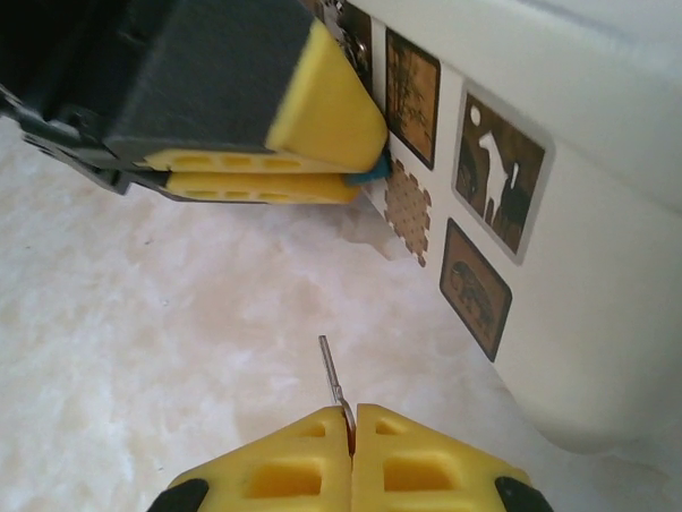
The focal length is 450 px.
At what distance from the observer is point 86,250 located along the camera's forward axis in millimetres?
313

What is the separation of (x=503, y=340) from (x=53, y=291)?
30.4cm

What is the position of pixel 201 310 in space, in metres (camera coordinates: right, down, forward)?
(-0.077, 0.030, 0.245)

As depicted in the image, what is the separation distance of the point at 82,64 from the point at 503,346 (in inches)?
4.73

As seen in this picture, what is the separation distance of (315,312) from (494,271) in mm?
133

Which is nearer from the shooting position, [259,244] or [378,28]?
[378,28]

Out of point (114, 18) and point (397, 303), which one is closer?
point (114, 18)

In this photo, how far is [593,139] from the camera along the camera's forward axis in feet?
0.20

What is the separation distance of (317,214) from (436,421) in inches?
5.24

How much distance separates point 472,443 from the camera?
6.43 inches

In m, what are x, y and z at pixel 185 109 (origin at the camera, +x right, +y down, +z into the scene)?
(-0.036, -0.034, 0.103)

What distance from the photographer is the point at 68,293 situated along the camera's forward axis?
0.960 ft

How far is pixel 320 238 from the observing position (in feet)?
0.81

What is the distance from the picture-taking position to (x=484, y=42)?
3.03 inches

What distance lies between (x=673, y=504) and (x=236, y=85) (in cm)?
17.6

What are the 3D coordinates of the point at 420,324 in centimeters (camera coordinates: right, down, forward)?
(3.5, 3.1, 19.8)

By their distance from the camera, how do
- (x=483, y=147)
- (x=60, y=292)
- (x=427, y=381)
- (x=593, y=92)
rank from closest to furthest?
(x=593, y=92) < (x=483, y=147) < (x=427, y=381) < (x=60, y=292)

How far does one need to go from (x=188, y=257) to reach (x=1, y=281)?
0.546ft

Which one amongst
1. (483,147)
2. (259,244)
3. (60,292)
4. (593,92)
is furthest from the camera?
(60,292)

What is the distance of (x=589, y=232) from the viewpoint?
6.8cm

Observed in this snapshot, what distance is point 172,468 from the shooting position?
0.647ft

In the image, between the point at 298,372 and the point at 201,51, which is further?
the point at 298,372

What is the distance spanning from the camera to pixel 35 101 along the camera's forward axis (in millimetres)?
101
